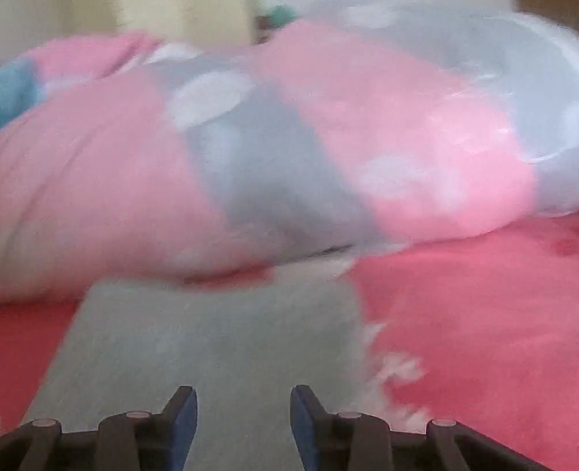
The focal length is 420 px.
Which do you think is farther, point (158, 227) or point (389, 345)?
point (158, 227)

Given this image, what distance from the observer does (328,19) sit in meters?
0.603

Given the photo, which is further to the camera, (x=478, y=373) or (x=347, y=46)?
(x=347, y=46)

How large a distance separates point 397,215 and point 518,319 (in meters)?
0.172

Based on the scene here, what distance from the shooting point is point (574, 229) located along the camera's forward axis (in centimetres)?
45.4

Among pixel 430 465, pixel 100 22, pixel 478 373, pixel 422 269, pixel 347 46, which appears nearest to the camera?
pixel 430 465

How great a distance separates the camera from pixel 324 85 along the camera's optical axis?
1.544ft

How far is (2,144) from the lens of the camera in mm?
446

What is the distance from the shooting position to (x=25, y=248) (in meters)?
0.434

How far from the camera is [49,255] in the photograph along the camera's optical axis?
439 millimetres

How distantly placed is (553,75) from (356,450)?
49.8cm

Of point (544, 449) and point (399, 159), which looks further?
point (399, 159)

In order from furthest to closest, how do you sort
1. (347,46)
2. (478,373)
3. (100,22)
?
1. (100,22)
2. (347,46)
3. (478,373)

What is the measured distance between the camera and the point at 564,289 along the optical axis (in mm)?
354

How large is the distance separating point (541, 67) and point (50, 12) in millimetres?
2363

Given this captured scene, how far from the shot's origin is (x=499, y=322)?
328mm

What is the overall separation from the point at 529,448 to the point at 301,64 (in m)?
0.471

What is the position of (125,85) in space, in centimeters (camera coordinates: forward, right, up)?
(49.4, -20.1, 19.6)

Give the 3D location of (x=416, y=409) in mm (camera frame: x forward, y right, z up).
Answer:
(258, 86, -111)

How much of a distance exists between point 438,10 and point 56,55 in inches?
21.44

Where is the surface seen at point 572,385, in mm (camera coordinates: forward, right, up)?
(251, 211, -99)

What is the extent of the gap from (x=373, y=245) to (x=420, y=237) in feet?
0.183

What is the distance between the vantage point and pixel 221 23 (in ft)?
6.670
